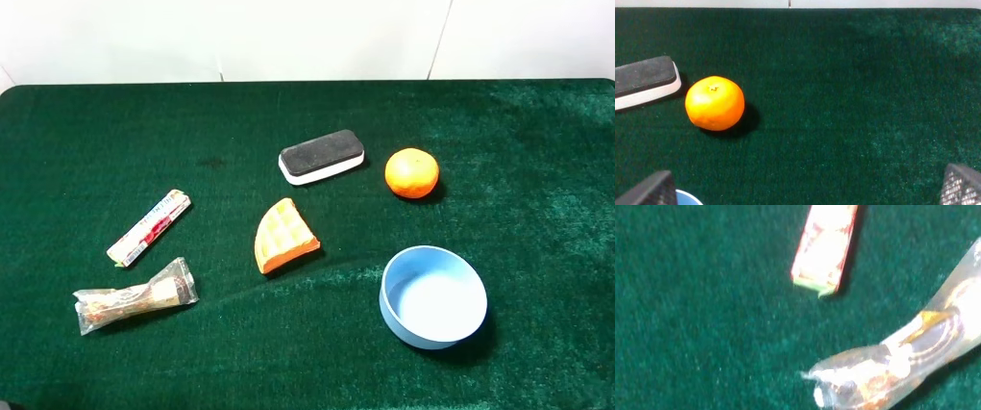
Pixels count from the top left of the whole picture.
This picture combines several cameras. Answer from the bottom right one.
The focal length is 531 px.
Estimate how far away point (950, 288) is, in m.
0.308
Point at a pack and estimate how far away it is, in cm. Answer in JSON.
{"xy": [831, 222], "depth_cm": 32.5}
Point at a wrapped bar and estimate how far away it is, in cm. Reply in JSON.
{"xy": [911, 348], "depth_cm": 28.8}
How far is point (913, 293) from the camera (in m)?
0.336
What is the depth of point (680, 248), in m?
0.346
